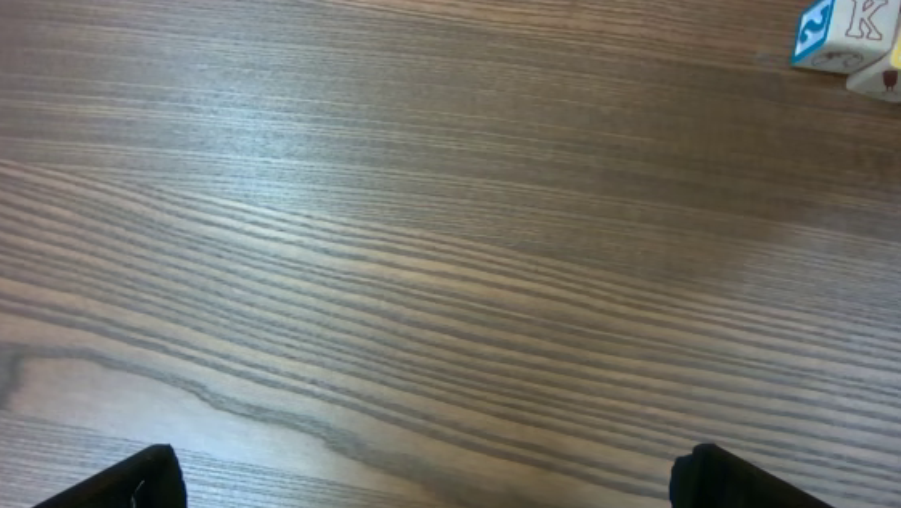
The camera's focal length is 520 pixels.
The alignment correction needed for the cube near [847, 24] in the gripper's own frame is 19.9 cm to the right and 7.7 cm up.
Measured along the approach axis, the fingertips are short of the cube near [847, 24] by 21.0 cm.
